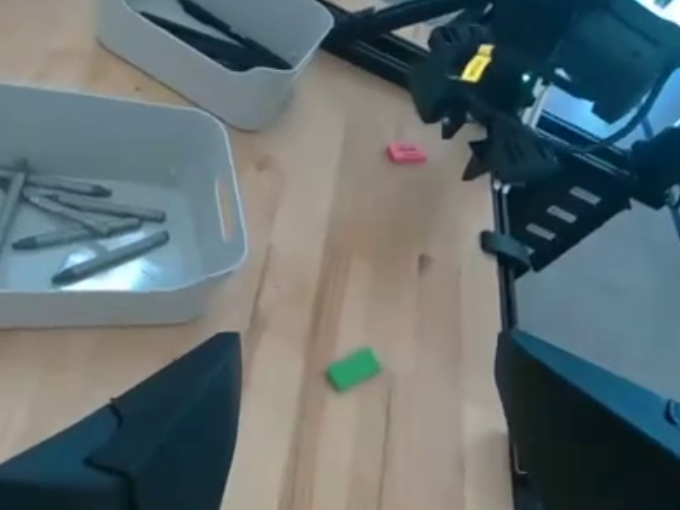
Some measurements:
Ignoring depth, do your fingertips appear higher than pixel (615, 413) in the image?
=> Yes.
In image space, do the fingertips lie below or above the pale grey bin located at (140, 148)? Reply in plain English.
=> The fingertips appear below the pale grey bin located at (140, 148) in the photo.
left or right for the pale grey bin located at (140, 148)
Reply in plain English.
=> Horizontally, the pale grey bin located at (140, 148) is offset from the gripper to the left.
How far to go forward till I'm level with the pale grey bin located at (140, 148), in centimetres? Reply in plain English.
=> To be level with the pale grey bin located at (140, 148), the gripper must still advance 32.7cm.
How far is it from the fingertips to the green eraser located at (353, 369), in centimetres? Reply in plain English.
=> The gap from the gripper tips to the green eraser located at (353, 369) is around 32.6cm.
